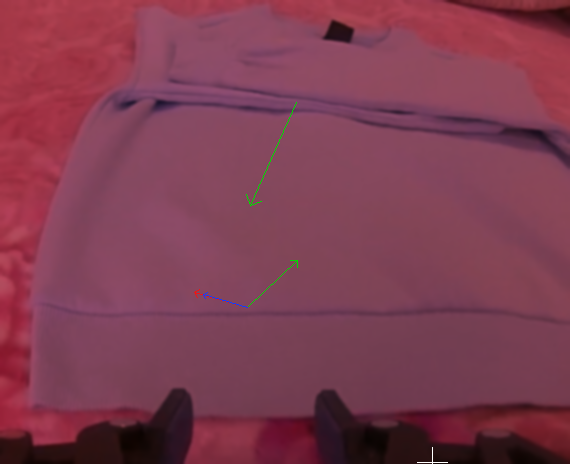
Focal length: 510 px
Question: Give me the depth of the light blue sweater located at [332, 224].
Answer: About 310 mm.

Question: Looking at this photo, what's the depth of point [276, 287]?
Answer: About 263 mm.

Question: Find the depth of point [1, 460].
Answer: About 76 mm.

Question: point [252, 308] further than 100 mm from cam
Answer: Yes.

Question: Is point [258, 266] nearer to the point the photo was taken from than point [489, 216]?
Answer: Yes.

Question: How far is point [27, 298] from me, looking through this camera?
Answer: About 244 mm.

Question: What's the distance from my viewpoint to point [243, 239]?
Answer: About 289 mm.

